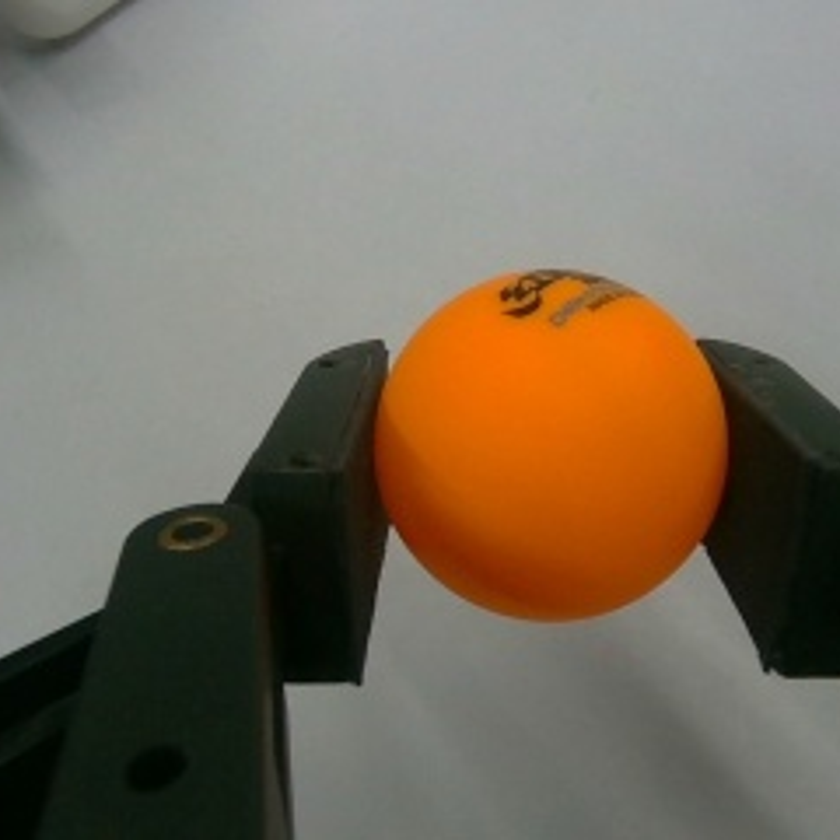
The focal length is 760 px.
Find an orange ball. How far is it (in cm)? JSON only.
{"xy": [551, 446], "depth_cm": 8.0}
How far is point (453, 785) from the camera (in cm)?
14.0
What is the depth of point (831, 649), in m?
0.08
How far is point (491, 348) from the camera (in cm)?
8.5
